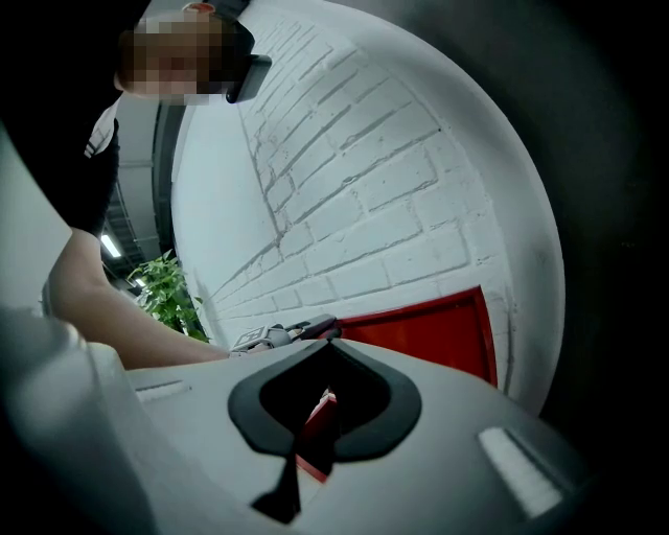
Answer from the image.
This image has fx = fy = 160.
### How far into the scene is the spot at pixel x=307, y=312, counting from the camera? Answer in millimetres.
In this image, the depth of the spot at pixel x=307, y=312 is roughly 378 mm.

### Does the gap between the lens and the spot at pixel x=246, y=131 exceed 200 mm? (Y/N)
Y

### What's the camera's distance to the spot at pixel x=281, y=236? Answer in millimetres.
The camera sees the spot at pixel x=281, y=236 at a depth of 366 mm.

